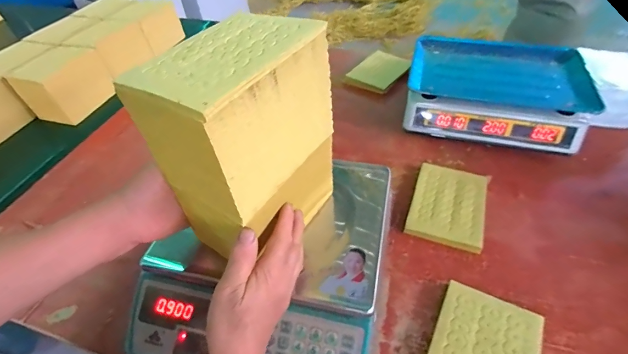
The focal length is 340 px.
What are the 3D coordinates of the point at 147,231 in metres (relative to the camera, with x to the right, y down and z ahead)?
(-0.186, 0.061, 0.376)

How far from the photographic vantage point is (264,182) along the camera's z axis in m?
0.33

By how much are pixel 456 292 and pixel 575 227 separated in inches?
9.38

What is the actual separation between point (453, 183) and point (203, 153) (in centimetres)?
46.7

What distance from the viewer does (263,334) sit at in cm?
30.2

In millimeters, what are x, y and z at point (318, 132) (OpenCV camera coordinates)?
(5, -50, 377)

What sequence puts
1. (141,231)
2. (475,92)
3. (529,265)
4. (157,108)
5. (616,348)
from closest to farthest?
(157,108)
(141,231)
(616,348)
(529,265)
(475,92)

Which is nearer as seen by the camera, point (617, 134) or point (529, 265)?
point (529, 265)

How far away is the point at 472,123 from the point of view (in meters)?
0.64

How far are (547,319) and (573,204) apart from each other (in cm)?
22.7

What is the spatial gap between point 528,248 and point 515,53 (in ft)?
1.46

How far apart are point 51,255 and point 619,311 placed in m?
0.67

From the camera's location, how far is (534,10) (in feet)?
6.54

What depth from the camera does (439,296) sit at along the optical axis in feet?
1.55

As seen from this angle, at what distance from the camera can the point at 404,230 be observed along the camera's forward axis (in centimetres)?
54.5

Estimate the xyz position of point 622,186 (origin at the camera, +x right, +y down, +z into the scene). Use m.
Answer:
(0.542, 0.016, 0.592)

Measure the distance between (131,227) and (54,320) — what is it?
263mm

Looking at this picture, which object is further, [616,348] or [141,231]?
[616,348]

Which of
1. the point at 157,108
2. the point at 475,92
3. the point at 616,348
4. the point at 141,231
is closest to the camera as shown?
the point at 157,108

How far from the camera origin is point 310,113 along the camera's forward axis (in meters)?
0.35

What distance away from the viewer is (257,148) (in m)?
0.30

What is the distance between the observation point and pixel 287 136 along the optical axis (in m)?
0.34

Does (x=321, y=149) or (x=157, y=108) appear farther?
(x=321, y=149)
